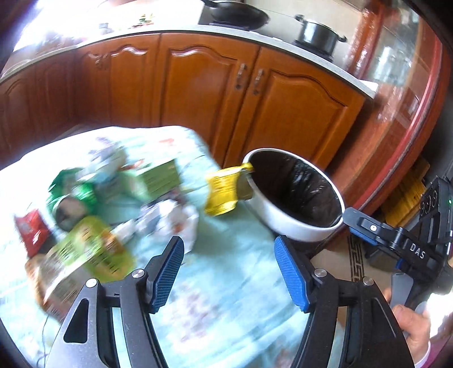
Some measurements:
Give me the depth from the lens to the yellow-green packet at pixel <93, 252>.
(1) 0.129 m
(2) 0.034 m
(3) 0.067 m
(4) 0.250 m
1
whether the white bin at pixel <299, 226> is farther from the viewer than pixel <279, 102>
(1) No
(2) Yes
1
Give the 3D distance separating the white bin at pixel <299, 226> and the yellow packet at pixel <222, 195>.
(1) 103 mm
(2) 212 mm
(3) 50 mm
1
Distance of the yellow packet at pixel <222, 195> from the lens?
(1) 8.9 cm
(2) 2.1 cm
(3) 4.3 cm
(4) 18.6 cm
4
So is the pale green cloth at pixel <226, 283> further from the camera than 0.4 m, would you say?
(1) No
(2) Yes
1
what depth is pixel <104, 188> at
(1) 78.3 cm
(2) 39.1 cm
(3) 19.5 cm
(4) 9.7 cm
3
